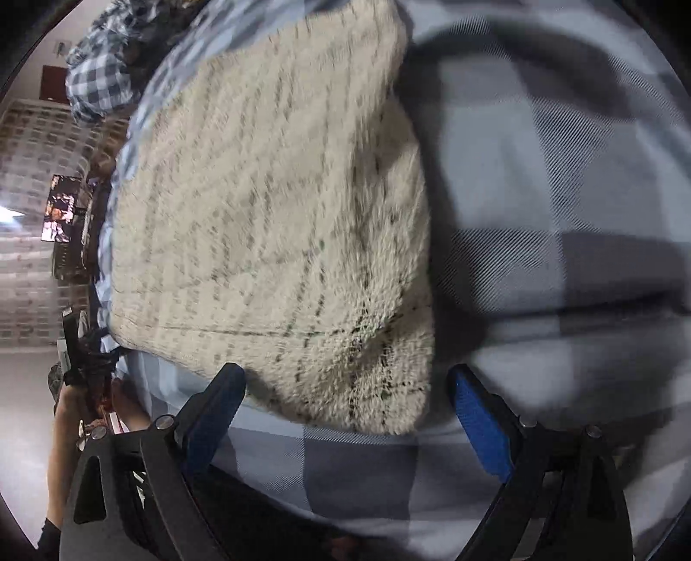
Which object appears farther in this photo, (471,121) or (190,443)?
(471,121)

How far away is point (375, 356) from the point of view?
9.6 centimetres

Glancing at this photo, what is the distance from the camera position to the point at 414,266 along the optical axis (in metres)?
0.094

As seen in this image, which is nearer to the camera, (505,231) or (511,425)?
(511,425)

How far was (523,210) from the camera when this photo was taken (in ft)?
0.306

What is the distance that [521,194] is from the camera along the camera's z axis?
0.093 m

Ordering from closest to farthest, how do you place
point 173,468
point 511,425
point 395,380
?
1. point 173,468
2. point 511,425
3. point 395,380

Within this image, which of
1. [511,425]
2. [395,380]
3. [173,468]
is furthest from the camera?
[395,380]

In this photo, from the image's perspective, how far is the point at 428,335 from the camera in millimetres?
94

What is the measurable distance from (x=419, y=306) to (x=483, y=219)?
5.0 cm

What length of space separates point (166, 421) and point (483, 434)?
4.38 inches

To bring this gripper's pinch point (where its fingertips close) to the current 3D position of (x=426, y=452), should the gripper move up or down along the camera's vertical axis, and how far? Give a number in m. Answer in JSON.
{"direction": "down", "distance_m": 0.049}

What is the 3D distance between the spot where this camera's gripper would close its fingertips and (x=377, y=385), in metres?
0.036

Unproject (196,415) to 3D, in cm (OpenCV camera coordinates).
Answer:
(-5.0, 4.1, 7.3)

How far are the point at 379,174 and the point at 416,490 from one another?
0.542 ft

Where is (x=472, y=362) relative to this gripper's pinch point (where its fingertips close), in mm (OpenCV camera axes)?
(58, -5, -18)

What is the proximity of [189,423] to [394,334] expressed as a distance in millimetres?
78

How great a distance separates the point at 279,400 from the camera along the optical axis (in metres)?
0.110

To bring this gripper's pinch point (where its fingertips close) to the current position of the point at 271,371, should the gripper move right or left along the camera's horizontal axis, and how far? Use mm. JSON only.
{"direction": "left", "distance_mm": 35}

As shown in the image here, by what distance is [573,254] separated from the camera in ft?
0.272

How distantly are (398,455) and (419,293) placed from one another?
97 millimetres

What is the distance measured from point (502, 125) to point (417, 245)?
0.264 ft

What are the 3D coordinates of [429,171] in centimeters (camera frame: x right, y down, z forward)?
(3.9, -5.7, 11.1)

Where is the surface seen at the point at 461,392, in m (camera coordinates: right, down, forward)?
(0.049, 0.041, 0.099)

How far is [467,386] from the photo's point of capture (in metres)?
0.095

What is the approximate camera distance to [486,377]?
0.107 metres

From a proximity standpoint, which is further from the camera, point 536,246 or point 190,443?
point 536,246
